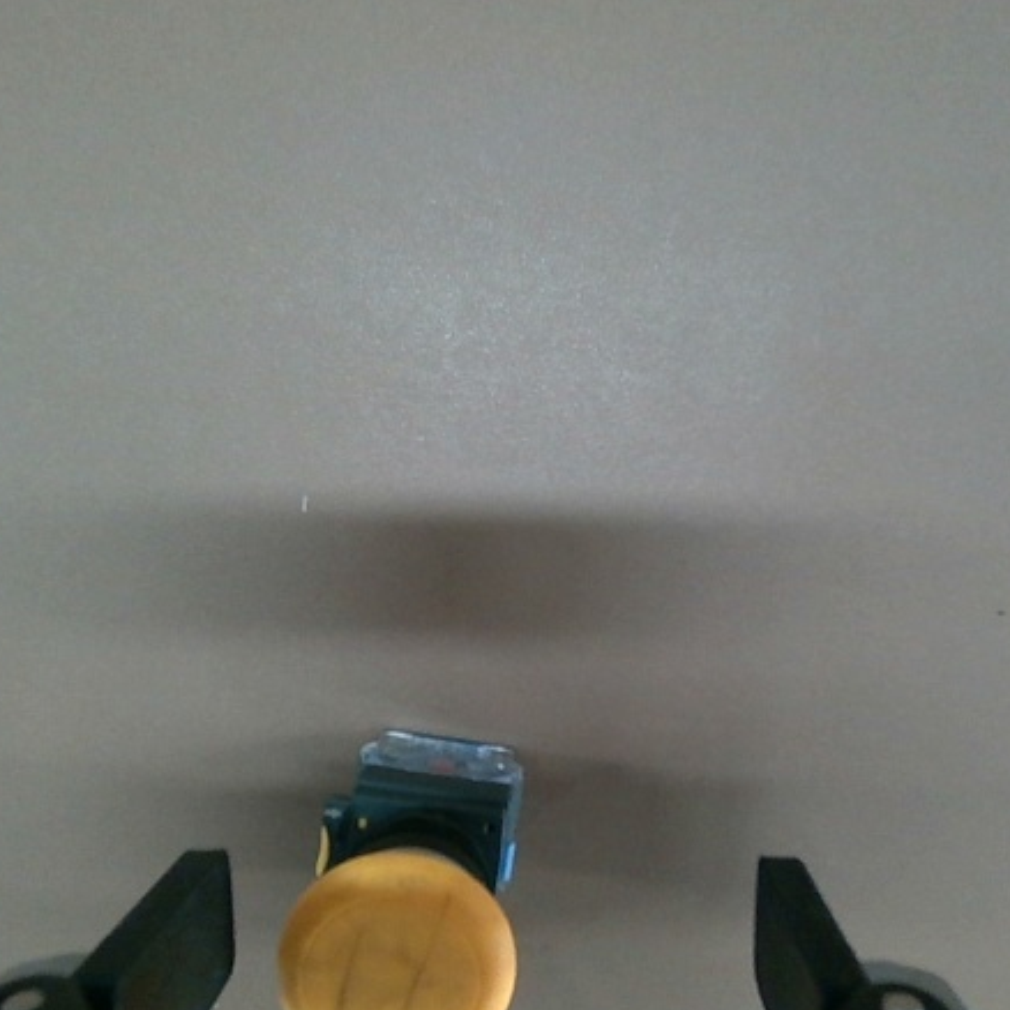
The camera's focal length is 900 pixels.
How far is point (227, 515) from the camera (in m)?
0.21
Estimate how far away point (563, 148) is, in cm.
20.3
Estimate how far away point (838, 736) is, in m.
0.22
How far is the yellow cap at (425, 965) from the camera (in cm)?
14.6
